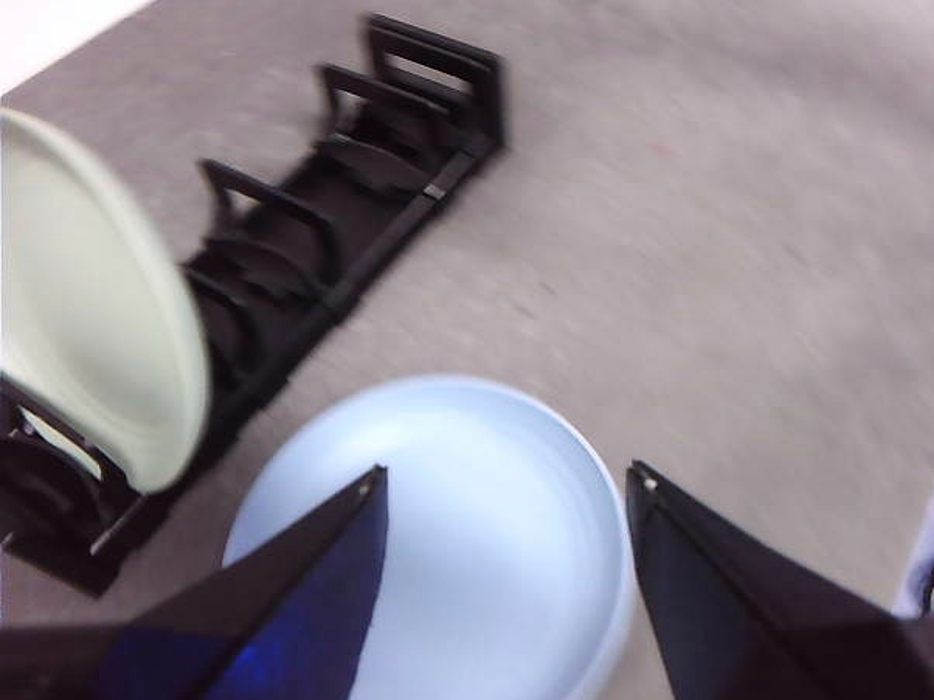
pre-approach fingertip alignment for the rack at (359, 176): Left by 4 in; up by 0 in.
TCP line-up move for the blue plate at (467, 516): Left by 1 in; down by 6 in.
the green plate at (93, 315) fingertip range: 13 in.
fingertips to the rack at (359, 176) along approach axis: 16 in.
tool tip to the blue plate at (467, 516) along axis: 8 in.
